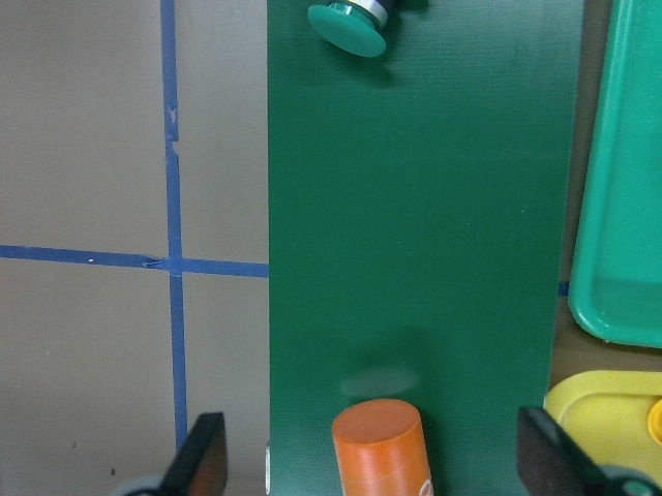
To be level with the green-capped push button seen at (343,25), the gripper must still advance 7.8 cm.
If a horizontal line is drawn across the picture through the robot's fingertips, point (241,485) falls below it.
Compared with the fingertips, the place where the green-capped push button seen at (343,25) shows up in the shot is higher.
